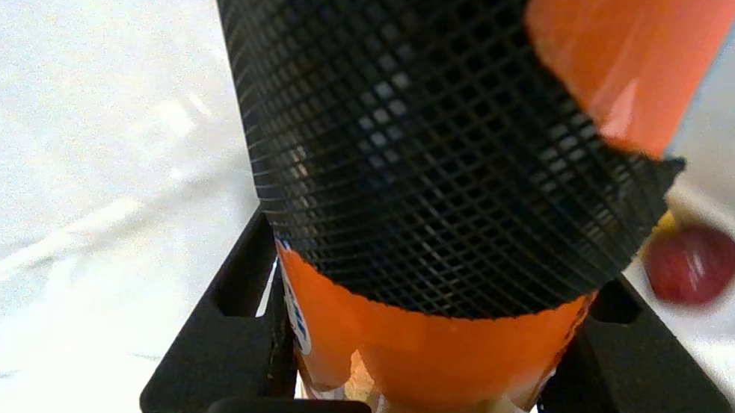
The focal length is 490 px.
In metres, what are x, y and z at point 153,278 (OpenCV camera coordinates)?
(-0.210, 0.070, 0.475)

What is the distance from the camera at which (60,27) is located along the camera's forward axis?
0.41m

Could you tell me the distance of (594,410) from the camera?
0.322 ft

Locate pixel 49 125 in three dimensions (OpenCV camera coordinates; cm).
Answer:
(-27.9, -7.2, 41.9)

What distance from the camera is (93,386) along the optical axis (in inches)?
19.77

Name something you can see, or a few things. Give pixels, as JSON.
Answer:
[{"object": "orange-labelled bottle", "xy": [626, 33]}]

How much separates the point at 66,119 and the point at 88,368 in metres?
0.25

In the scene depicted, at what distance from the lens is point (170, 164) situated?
448 mm

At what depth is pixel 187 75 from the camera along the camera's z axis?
441 mm

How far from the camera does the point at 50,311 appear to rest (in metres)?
0.46

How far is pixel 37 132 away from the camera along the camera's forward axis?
0.42 metres

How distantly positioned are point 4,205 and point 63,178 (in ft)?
0.17

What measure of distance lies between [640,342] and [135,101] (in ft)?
1.45

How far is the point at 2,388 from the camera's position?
0.47m

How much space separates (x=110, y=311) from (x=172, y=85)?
0.23 metres
